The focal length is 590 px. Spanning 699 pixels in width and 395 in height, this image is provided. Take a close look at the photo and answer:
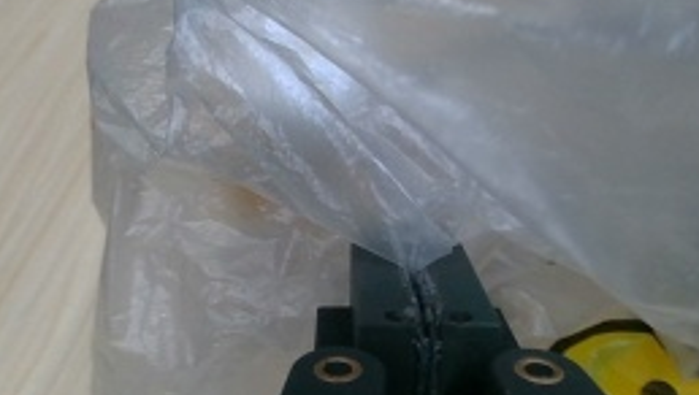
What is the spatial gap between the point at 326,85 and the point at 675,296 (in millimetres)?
89

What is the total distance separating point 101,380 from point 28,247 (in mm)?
93

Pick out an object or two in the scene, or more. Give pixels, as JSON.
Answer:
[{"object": "plastic bag", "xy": [535, 90]}]

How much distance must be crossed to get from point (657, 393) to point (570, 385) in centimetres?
15.6

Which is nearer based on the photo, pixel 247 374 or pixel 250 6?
pixel 250 6

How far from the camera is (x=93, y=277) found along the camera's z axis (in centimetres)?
29.7

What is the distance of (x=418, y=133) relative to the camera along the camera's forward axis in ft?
0.429

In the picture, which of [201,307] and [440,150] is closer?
[440,150]

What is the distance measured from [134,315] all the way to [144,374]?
0.83 inches

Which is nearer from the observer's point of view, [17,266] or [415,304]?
[415,304]

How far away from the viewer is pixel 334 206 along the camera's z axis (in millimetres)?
128

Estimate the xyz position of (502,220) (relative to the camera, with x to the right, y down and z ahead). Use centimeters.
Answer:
(3.4, 0.5, 12.9)

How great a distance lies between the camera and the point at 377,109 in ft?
0.431

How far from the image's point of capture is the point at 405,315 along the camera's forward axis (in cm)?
8.5

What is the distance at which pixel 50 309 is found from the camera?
292mm

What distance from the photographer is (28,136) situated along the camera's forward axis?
34.6 cm

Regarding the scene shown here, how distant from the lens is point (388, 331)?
81mm

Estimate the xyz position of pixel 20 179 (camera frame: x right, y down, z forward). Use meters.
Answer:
(-0.186, -0.010, 0.332)
